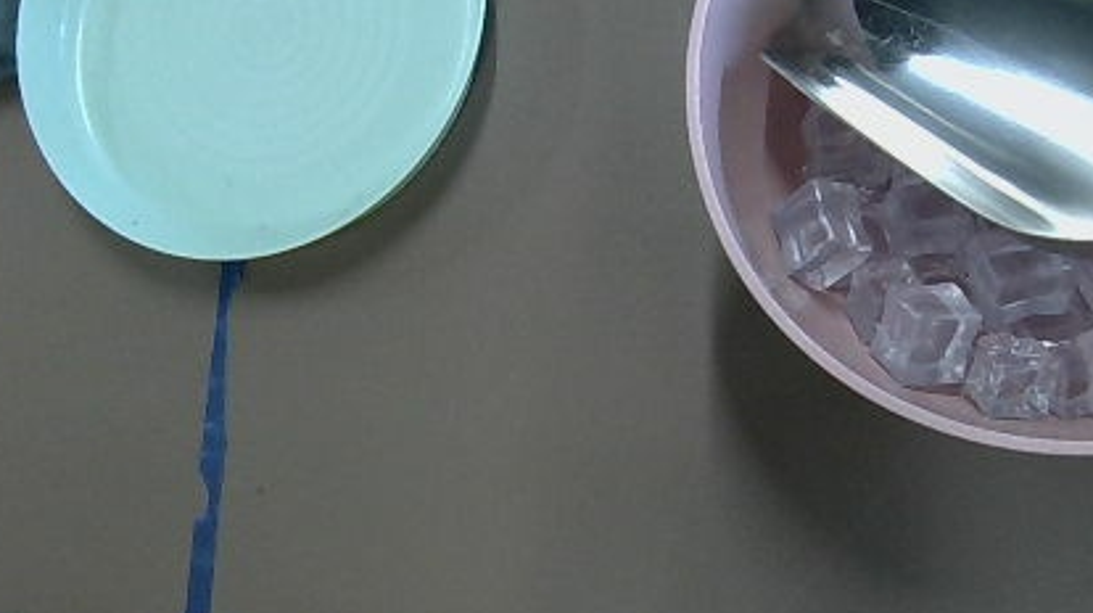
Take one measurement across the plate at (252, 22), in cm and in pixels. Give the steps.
Physical size ≈ 18.3 cm
Edge pixels: (19, 13), (484, 13)
Size in the image = 484 - 19 = 465 px
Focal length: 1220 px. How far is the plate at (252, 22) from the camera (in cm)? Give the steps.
Depth = focal length · physical size / size in the image = 1220 · 18.3 / 465 = 48.0 cm
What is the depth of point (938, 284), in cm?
35.6
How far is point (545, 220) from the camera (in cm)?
43.5
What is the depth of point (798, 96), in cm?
36.9
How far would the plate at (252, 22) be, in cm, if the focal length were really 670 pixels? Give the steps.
Depth = focal length · physical size / size in the image = 670 · 18.3 / 465 = 26.4 cm
